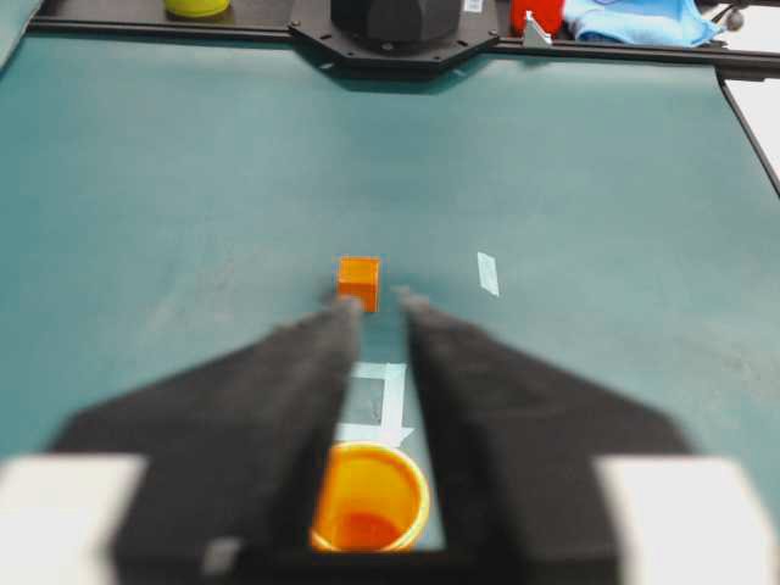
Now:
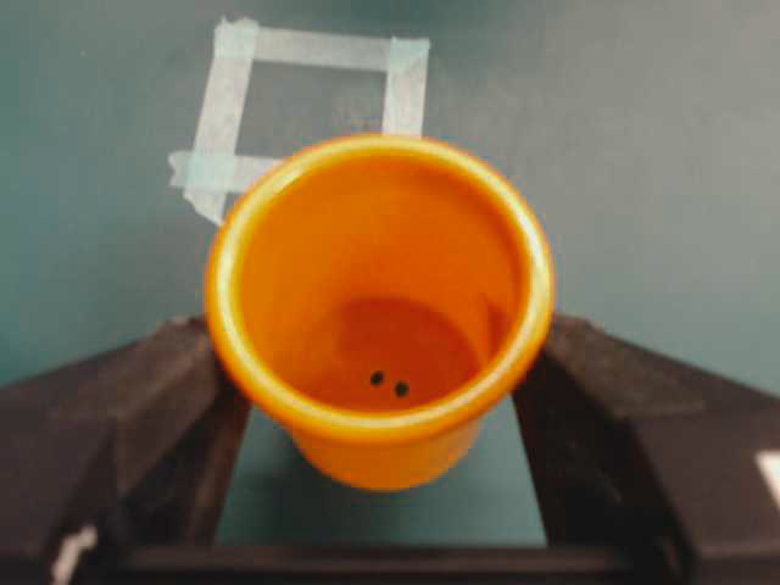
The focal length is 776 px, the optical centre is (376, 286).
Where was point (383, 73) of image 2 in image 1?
[382, 379]
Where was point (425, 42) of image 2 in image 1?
[403, 364]
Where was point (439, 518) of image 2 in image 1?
out of view
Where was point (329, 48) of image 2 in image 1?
[354, 367]
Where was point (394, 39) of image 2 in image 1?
[387, 363]
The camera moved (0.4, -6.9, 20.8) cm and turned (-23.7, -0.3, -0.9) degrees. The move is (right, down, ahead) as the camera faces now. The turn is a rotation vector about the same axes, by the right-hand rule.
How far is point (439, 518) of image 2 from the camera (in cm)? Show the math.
In image 1: out of view, so can't triangulate
Estimated depth ≈ 18.1 cm
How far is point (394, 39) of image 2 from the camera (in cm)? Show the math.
In image 1: (387, 363)
Lens distortion: small
Without the rotation = (387, 363) rotated by (23.7, 0.3, 0.9) degrees = (393, 34)
Shift in y = 34 - 39 = -5 px, too small to triangulate
Estimated depth ≈ 23.8 cm
